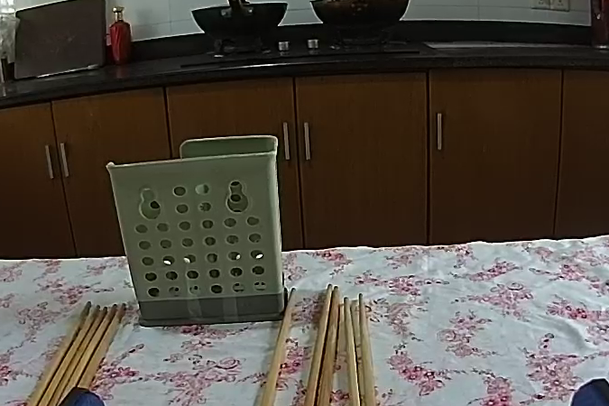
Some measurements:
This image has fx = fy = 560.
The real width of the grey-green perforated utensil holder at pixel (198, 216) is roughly 126 mm.
